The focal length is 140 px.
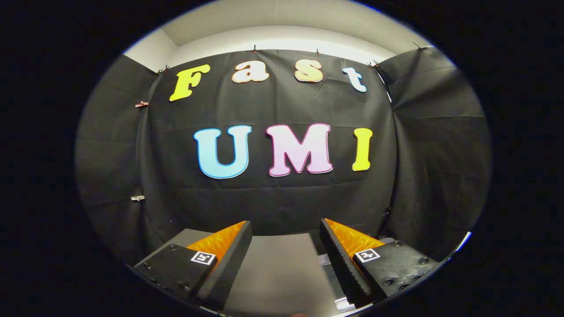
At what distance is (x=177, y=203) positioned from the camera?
0.695m

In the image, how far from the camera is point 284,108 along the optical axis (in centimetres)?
76.9

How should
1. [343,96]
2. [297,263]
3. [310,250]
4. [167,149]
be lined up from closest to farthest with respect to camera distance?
[297,263], [310,250], [167,149], [343,96]

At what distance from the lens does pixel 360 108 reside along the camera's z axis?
0.824m

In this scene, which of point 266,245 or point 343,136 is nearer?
point 266,245

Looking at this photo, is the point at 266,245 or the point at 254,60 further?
the point at 254,60

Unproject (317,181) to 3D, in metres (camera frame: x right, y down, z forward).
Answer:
(0.188, 0.113, 0.815)

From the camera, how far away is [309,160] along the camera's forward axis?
803mm

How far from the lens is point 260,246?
300mm

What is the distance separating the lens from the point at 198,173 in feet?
2.329

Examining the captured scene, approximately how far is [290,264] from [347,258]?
233 millimetres

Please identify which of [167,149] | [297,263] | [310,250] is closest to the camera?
[297,263]

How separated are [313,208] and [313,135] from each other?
19.24 inches

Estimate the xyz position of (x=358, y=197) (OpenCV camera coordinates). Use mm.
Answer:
(487, 253, 847)

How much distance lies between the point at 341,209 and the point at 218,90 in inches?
44.81

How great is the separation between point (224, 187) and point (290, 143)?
1.495 feet

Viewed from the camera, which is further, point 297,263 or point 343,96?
point 343,96

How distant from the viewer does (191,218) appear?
71.5 centimetres

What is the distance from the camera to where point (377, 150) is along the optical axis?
85.3 centimetres

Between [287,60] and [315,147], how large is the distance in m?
0.725

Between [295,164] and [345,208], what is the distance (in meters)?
0.463

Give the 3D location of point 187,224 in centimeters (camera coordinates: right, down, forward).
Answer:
(-63.7, 45.1, 71.2)

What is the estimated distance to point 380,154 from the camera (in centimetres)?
85.3
